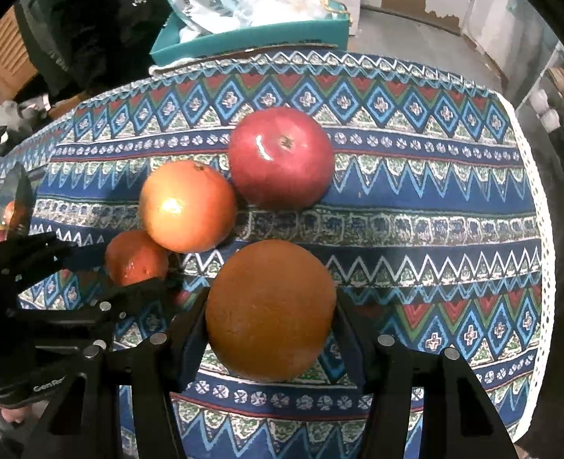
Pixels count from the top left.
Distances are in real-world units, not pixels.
the spot at (413, 106) → the spot at (342, 253) length	16 cm
nearest pick (the spot at (136, 60), the spot at (413, 106))	the spot at (413, 106)
the spot at (361, 57) depth	19 cm
the spot at (168, 206) depth value	13 cm
spatial distance the spot at (168, 206) to the spot at (361, 57)	23 cm
the spot at (245, 282) vs the spot at (342, 253) closest	the spot at (245, 282)
